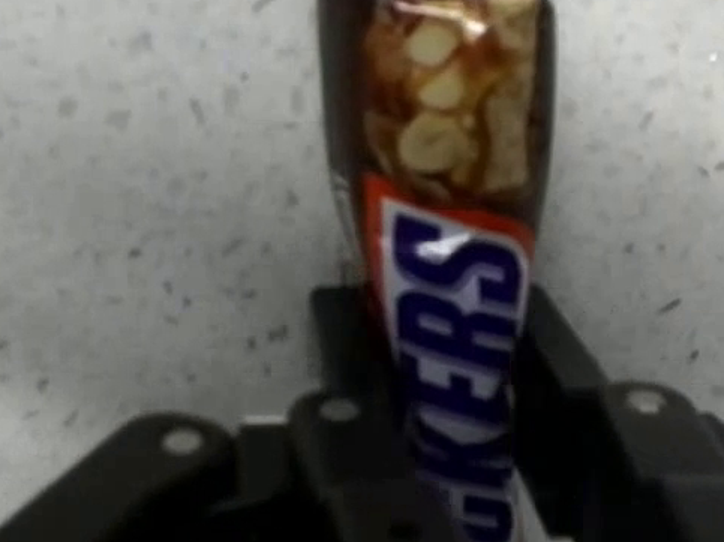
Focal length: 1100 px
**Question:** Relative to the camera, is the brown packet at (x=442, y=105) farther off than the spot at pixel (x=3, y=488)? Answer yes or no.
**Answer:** No.

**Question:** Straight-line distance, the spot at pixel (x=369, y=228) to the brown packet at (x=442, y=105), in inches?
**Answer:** 0.8 in.

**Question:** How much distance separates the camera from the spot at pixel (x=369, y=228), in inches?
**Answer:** 5.9 in.

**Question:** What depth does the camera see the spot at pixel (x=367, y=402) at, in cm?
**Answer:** 13.4 cm.

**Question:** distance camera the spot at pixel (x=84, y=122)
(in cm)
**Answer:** 16.1 cm.

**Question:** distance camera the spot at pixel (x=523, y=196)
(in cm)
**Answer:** 14.6 cm.

